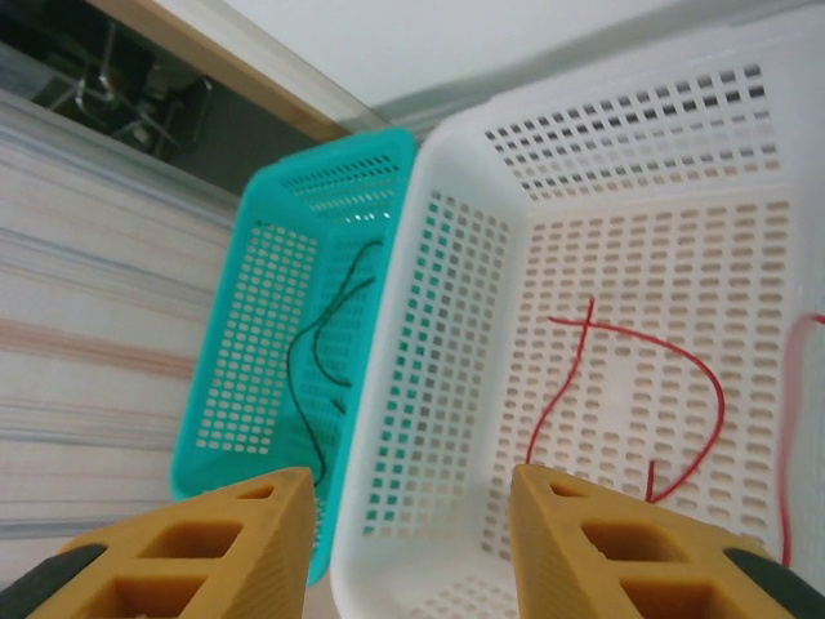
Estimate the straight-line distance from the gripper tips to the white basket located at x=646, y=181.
My estimate: 0.316 m.
